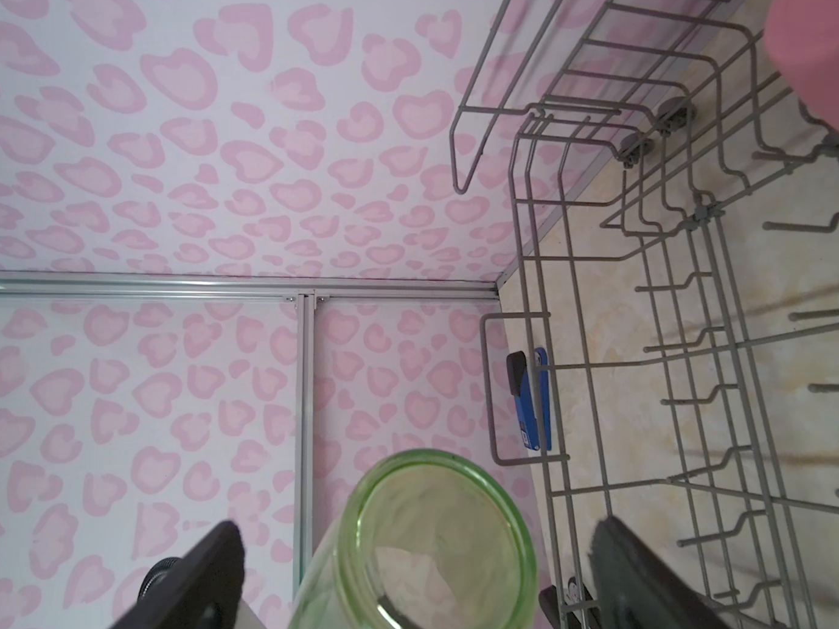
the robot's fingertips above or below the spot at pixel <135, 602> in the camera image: above
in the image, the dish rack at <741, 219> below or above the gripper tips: above
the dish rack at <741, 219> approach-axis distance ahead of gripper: 288 millimeters
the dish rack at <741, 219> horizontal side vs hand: right
